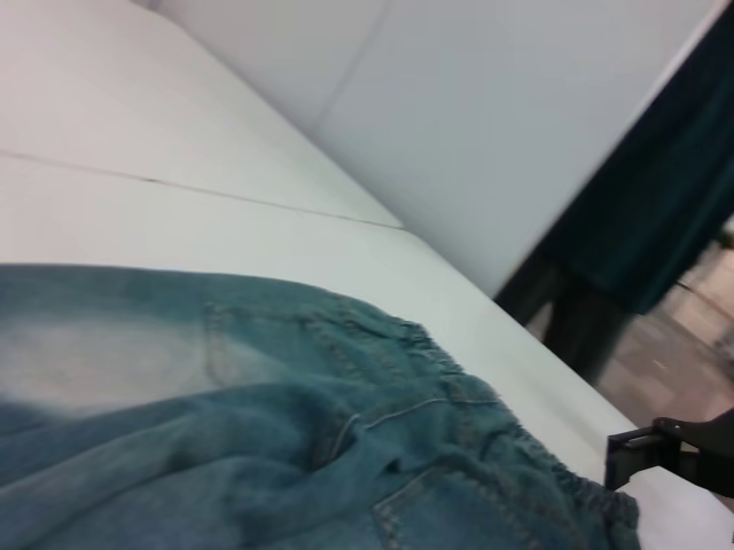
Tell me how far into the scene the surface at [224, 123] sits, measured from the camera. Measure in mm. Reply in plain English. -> I'd estimate 855 millimetres.
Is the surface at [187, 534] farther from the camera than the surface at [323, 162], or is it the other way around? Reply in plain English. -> The surface at [323, 162] is more distant.
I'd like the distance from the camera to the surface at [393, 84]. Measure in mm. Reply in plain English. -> It's roughly 1008 millimetres from the lens.
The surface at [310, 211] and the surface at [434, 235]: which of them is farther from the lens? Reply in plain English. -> Probably the surface at [434, 235].
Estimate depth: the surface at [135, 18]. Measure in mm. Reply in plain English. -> I'd say 1051 millimetres.
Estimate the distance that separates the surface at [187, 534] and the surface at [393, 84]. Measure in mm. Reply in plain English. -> Around 856 millimetres, point to point.
